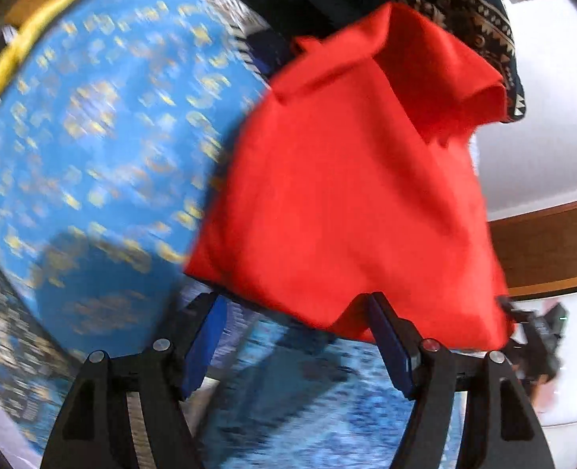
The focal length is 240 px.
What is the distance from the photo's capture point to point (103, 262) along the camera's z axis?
88mm

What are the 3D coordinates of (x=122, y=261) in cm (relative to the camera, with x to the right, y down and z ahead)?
(-7.9, 1.2, 9.6)

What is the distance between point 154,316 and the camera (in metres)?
0.109

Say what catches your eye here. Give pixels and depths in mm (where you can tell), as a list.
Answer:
- red garment (348,185)
- blue patterned bedspread (98,137): 78 mm

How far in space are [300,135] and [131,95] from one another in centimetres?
9.2

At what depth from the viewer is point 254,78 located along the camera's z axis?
13.3 centimetres

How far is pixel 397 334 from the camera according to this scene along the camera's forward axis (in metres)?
0.080

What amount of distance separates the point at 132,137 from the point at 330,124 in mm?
105

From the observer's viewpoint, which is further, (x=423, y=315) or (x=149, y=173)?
(x=423, y=315)

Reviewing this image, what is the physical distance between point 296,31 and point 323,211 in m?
0.177

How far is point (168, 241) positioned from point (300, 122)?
0.095 metres

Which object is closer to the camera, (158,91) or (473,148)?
(158,91)

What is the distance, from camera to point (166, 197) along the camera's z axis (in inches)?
4.38

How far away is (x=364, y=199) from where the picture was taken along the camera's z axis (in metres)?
0.125

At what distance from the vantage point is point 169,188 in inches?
4.39

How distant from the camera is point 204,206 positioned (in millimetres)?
127

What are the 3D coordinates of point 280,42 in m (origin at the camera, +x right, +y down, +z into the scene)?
(-0.008, -0.158, 0.157)

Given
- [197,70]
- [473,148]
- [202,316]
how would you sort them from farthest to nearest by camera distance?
[473,148]
[197,70]
[202,316]
